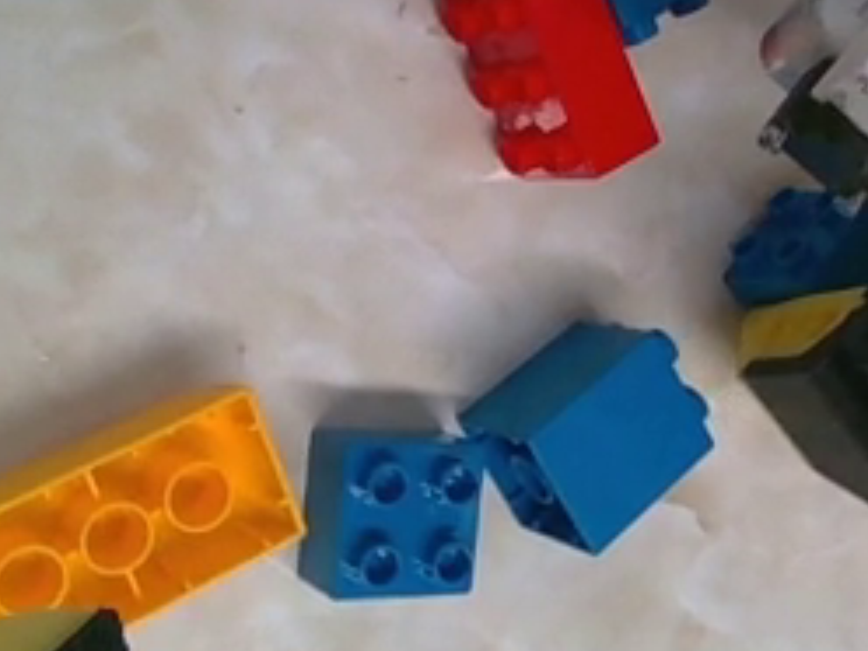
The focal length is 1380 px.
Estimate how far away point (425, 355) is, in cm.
30.3
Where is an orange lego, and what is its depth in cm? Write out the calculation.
Pixel: (106, 512)
Edge pixels: (66, 448), (144, 617)
Apparent size = √((144 - 66)² + (617 - 448)²) = 186 px
Real size ≈ 3.4 cm
Distance = focal length · real size / apparent size = 1380 · 3.4 / 186 = 25.2 cm
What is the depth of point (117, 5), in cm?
26.7
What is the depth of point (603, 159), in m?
0.29
